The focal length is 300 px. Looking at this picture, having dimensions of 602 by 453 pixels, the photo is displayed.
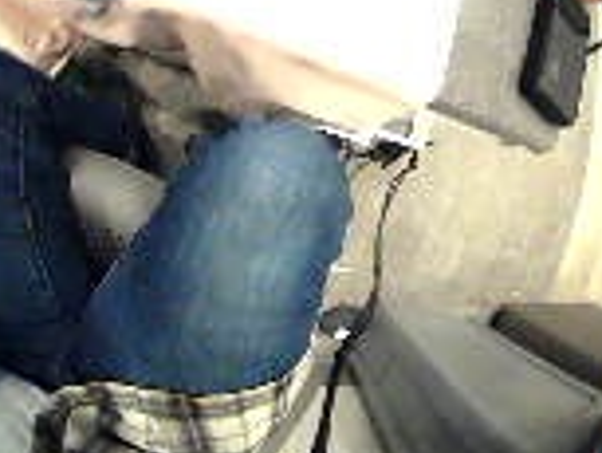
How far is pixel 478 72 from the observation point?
0.20 m

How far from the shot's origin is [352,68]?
17.5 centimetres

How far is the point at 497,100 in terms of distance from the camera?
20.7 cm

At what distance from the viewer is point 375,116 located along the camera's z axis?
0.20 metres
